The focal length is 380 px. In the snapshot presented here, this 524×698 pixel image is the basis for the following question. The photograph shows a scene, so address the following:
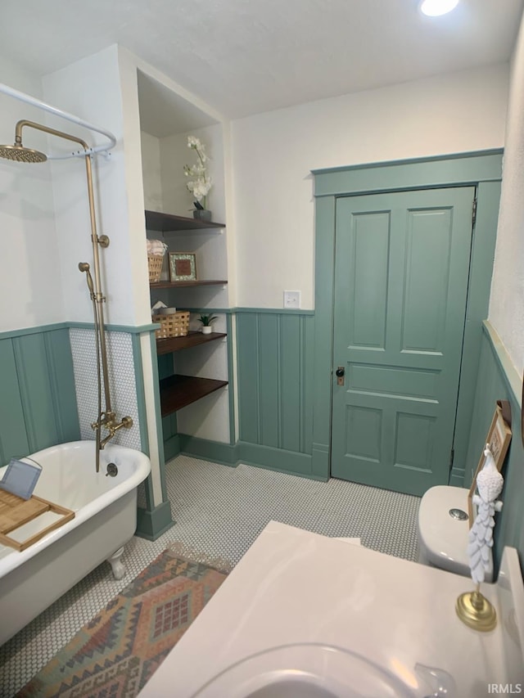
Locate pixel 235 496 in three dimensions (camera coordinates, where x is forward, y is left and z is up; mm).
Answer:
(2535, 180, -995)

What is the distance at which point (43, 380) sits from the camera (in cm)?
205

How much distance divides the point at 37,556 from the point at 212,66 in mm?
2319

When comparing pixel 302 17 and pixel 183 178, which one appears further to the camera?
pixel 183 178

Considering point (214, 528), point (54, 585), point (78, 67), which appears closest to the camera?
point (54, 585)

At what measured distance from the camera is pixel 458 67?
1928mm

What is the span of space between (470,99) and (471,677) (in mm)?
2397

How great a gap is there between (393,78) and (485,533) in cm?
223

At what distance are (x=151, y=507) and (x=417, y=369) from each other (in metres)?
1.77

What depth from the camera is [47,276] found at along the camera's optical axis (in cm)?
205

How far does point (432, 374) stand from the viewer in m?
2.30

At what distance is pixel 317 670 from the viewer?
0.70 m

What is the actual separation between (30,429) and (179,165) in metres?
1.96

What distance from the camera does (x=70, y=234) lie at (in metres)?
2.03

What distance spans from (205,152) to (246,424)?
1964mm

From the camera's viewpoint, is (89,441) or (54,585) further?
(89,441)

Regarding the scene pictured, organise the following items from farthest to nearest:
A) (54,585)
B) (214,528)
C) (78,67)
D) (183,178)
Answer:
(183,178)
(214,528)
(78,67)
(54,585)

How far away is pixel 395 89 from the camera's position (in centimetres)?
210

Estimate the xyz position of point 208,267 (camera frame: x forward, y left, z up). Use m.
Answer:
(2.74, 0.39, 0.60)

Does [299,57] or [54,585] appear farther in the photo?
[299,57]

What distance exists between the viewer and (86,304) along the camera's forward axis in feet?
6.74

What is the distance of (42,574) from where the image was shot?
56.1 inches

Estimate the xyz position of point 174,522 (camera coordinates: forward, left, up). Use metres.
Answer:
(2.26, 0.52, -1.04)
